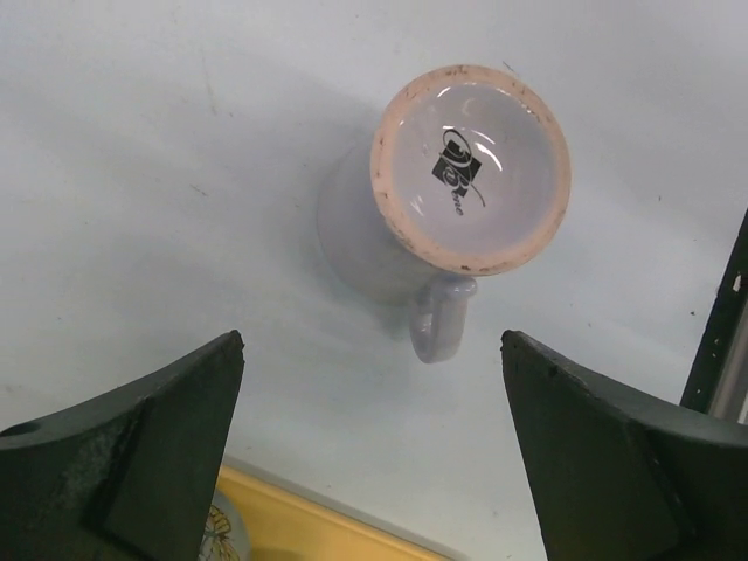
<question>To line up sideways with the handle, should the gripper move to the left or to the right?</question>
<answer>right</answer>
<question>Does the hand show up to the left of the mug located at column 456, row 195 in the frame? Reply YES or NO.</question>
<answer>YES</answer>
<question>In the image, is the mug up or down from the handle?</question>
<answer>up</answer>
